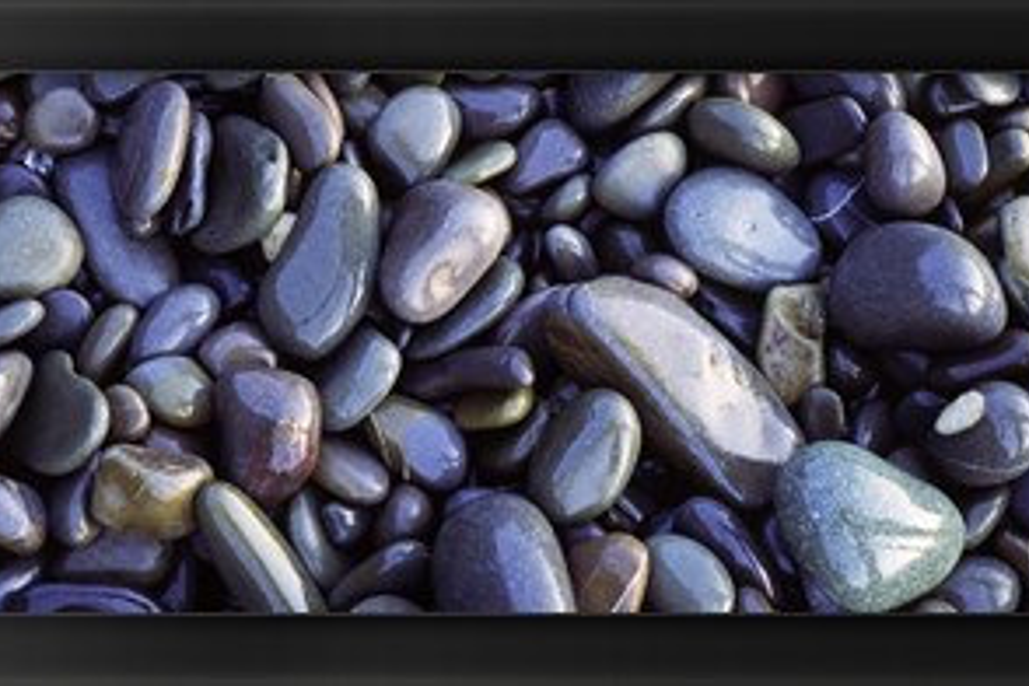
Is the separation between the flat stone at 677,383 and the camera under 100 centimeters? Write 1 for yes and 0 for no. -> 1
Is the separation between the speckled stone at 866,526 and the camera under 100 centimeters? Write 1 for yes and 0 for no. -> 1
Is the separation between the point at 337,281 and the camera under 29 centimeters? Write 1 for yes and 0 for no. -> 0
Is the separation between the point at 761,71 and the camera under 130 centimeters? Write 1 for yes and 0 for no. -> 1
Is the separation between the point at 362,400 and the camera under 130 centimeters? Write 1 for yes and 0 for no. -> 1
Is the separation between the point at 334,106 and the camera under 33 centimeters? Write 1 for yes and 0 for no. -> 0
